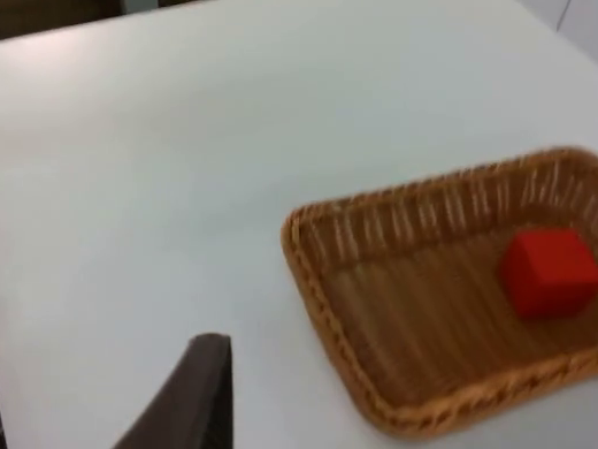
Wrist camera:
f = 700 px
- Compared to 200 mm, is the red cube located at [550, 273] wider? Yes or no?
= no
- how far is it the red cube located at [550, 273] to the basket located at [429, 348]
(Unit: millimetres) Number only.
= 103
